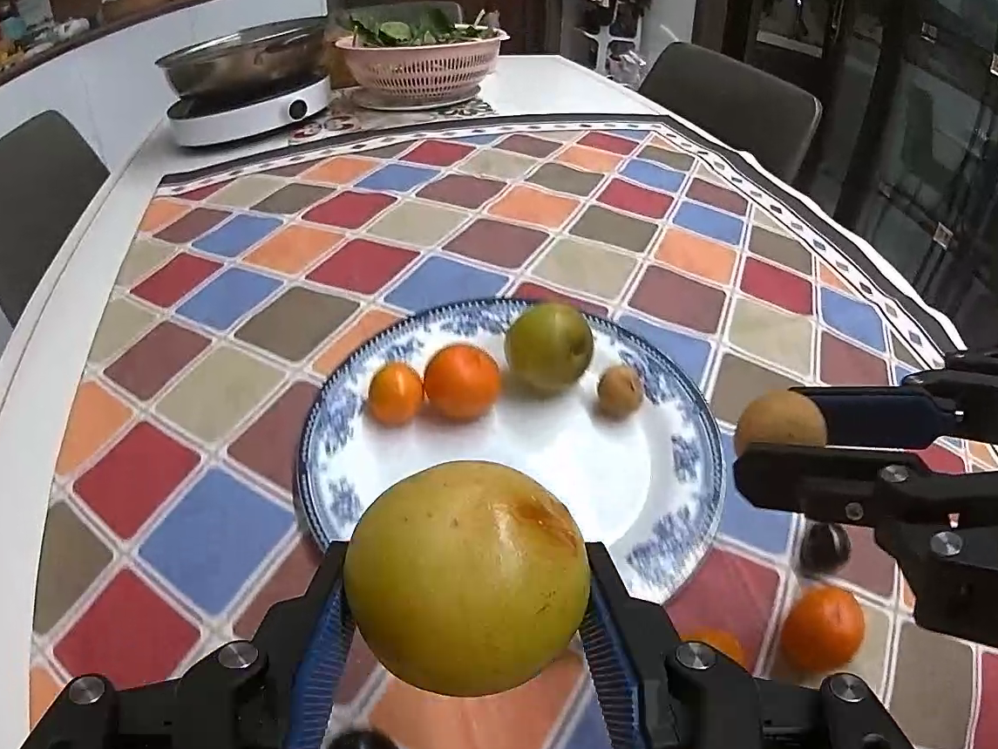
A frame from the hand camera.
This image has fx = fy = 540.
Input: How much is the width of the orange at (459,378) in metres?
Output: 0.039
Input: With the gripper opened to 0.03m, will the large yellow fruit at (464,563) fit between the fingers?
Output: no
Input: how far away is the blue-rimmed white plate from the camera in this shot
In metres, please.
Output: 0.262
Input: between the large yellow fruit at (464,563) and the orange at (459,378) which is further from camera
Output: orange
Input: How far away from the viewer does the pink basket sit in metres?
Output: 0.607
